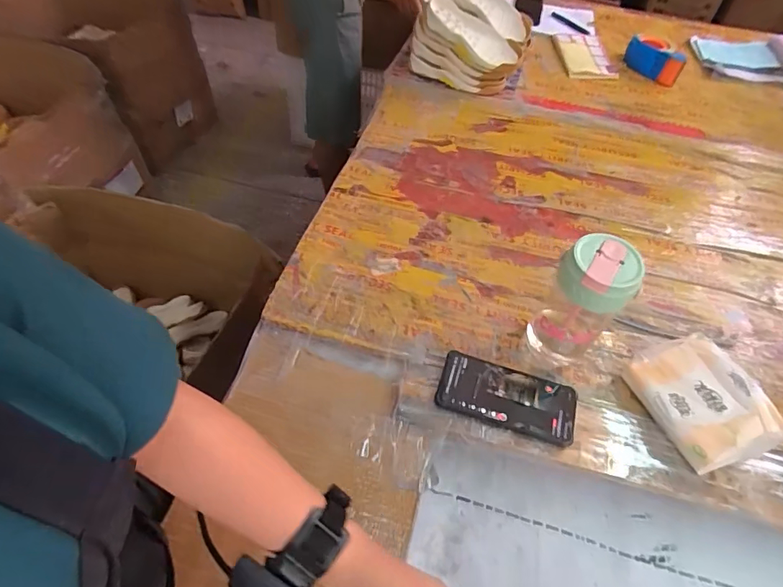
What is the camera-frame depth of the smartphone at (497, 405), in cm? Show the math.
Opposite edges: (439, 377), (575, 420)
True size across the view ≈ 17.6 cm
Size in pixels = √((575 - 439)² + (420 - 377)²) = 143 px
Focal length ≈ 460 px
Distance from the camera = focal length · true size / size in pixels = 460 · 17.6 / 143 = 56.6 cm
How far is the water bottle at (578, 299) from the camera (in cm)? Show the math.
Opposite edges: (627, 241), (531, 351)
True size across the view ≈ 18.1 cm
Size in pixels = √((627 - 531)² + (351 - 241)²) = 146 px
Distance from the camera = focal length · true size / size in pixels = 460 · 18.1 / 146 = 57.0 cm
